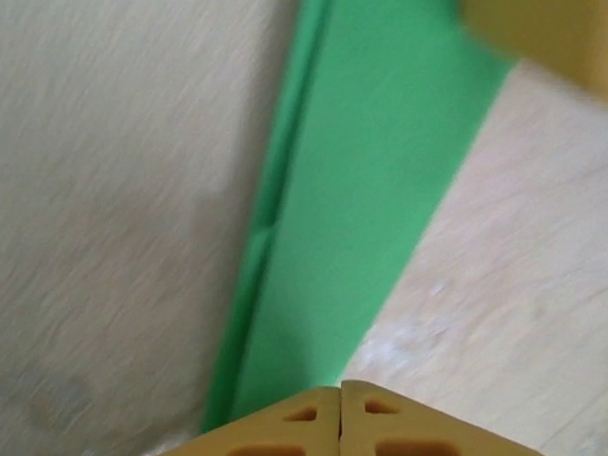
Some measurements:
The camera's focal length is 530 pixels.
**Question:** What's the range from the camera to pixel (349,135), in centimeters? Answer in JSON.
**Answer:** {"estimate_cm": 9.9}

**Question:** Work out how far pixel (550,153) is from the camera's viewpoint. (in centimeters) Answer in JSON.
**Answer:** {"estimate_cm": 13.7}

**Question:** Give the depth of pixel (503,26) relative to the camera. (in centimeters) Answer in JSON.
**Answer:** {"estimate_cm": 9.3}

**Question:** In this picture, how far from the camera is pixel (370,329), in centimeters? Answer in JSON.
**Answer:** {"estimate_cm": 11.7}

